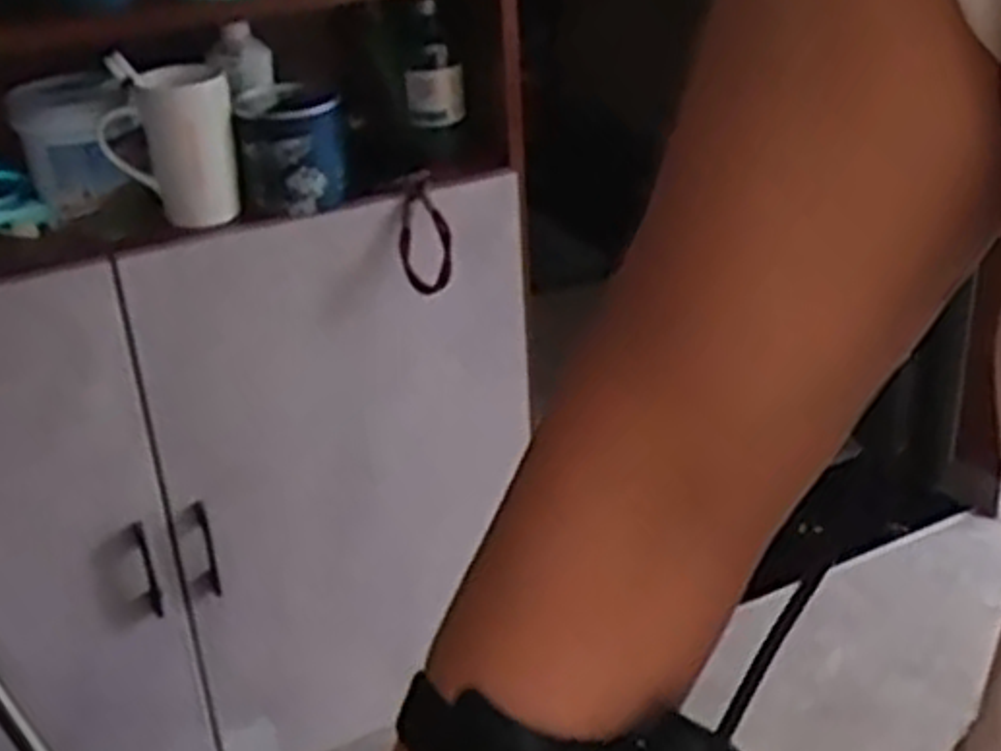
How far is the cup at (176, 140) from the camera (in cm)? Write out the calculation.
Endpoints: (184, 63), (183, 228)
Actual size ≈ 16.5 cm
Size in pixels = sqrt((184 - 183)^2 + (228 - 63)^2) = 165 px
Focal length ≈ 1220 px
Depth = focal length * actual size / size in pixels = 1220 * 16.5 / 165 = 122.0 cm
